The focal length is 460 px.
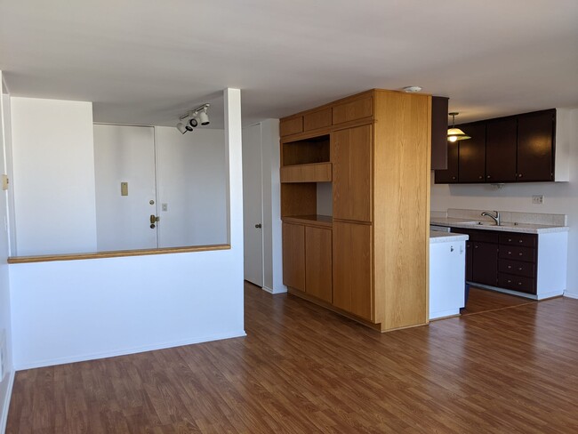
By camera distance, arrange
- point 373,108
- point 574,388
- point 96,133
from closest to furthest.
point 574,388, point 373,108, point 96,133

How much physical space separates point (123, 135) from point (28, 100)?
6.00ft

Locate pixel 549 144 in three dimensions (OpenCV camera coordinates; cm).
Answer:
(304, -85, 541)

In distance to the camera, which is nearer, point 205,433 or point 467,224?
point 205,433

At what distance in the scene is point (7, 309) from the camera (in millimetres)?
3336

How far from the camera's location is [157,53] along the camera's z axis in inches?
120

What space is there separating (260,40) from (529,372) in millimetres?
2994

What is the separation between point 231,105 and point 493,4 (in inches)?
95.1

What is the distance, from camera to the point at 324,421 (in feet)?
8.93

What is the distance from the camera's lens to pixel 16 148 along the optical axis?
4.30 meters

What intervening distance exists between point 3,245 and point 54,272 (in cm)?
50

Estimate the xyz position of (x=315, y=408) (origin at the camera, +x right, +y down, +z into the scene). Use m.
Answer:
(0.16, 1.20, 2.89)

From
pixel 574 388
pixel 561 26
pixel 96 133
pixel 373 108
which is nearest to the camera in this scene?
pixel 561 26

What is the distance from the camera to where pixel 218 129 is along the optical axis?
22.2ft

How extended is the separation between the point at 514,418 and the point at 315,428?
3.88 feet

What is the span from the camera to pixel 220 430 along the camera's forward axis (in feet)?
8.66

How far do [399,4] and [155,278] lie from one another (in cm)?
288

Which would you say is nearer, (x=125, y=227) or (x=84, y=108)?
(x=84, y=108)

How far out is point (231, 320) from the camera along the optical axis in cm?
430

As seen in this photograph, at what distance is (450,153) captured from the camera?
6.71 m

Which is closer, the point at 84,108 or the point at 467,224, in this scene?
the point at 84,108

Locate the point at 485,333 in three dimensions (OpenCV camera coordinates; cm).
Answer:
(181, 108, 427)

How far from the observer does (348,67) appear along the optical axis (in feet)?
11.1
